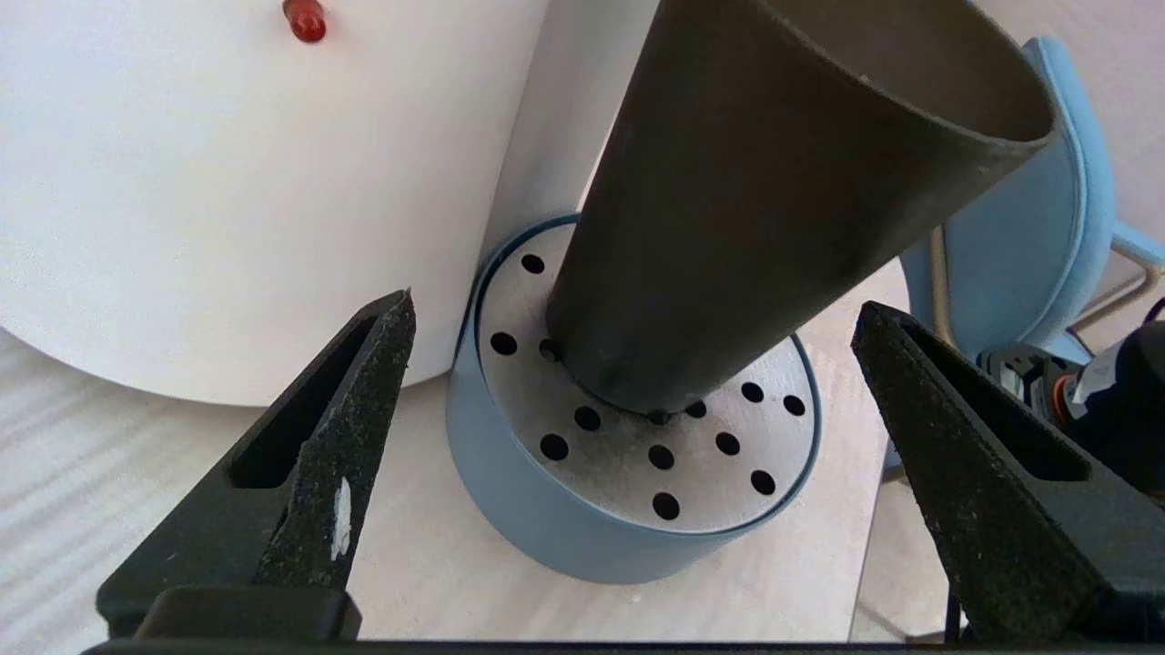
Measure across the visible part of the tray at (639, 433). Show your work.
Actual span ~ 10.7 cm
Edge pixels: (460, 334), (780, 512)
Span in pixels = sqrt((780 - 460)**2 + (512 - 334)**2) = 366 px
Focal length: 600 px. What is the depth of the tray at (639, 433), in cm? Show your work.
Depth = focal length * actual span / span in pixels = 600 * 10.7 / 366 = 17.5 cm
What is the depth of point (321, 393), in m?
0.09
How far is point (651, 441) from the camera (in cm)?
17.3
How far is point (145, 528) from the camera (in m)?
0.17
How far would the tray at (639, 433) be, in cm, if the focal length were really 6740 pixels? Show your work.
Depth = focal length * actual span / span in pixels = 6740 * 10.7 / 366 = 197.0 cm
